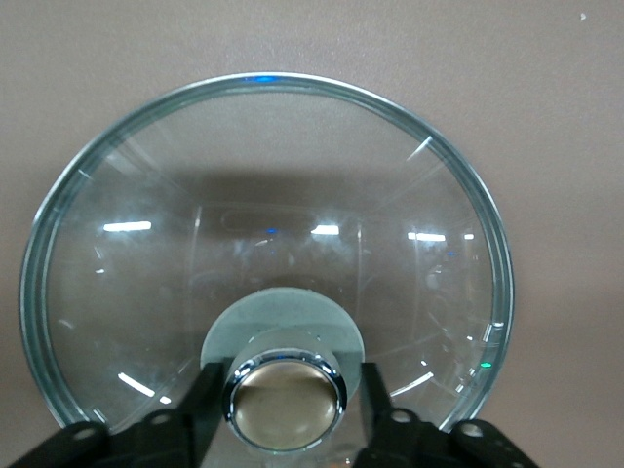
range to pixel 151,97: 16.4 centimetres.
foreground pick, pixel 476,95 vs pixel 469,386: Pixel 476,95.
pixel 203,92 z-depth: 16.4 centimetres.
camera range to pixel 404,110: 17.3 centimetres.
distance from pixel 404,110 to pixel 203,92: 9.0 centimetres.
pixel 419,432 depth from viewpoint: 10.8 centimetres.
